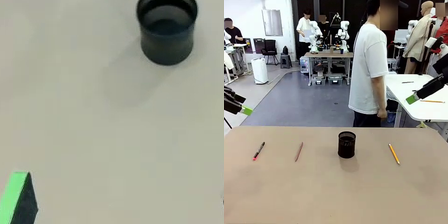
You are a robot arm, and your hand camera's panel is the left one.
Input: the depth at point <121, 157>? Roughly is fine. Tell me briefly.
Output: Maybe 0.52 m.
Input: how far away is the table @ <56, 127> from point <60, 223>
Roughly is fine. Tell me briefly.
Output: approx 0.14 m
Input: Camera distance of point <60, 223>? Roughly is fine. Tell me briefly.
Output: About 0.50 m from the camera.
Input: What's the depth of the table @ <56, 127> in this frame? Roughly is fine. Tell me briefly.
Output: 0.54 m.
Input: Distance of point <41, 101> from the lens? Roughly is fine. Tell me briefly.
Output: 0.56 m.
